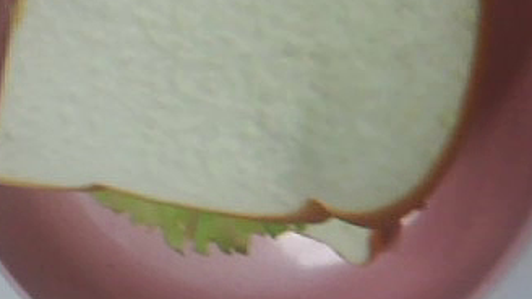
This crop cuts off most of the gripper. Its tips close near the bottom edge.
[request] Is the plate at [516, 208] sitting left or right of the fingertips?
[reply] right
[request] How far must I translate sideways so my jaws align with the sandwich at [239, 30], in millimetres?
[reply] 11 mm to the left
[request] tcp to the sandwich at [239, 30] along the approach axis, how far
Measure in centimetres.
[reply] approx. 11.1 cm
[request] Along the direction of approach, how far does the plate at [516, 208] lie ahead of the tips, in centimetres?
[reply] approx. 9.2 cm
